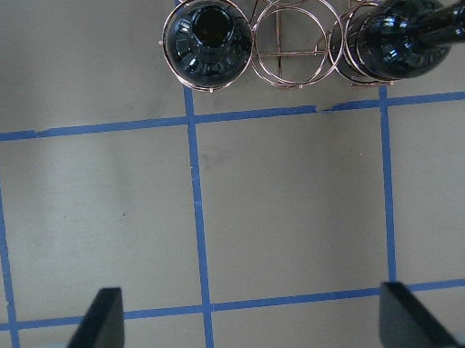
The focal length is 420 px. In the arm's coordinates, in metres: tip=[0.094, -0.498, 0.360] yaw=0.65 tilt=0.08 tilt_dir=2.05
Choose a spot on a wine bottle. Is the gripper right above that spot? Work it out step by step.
Wine bottle: pixel (406, 34)
Where the gripper would land: (224, 180)
Gap right in the picture ≈ 0.142 m
Gap up in the picture ≈ 0.136 m
Picture right, in the arm's axes = (cos(yaw), sin(yaw)) = (cos(0.65), sin(0.65)) = (0.796, 0.605)
Picture up, in the arm's axes = (-sin(yaw), cos(yaw)) = (-0.605, 0.796)
Move = gap right × picture right + gap up × picture up = 0.142 × (0.796, 0.605) + 0.136 × (-0.605, 0.796) = (0.031, 0.194) m
Goal = tip + move = (0.094, -0.498) + (0.031, 0.194) = (0.125, -0.304) m
Distance to move = √(0.031² + 0.194²) = 0.196 m
Lined up (within 0.02 m)? 0.196 ≥ 0.02, so no
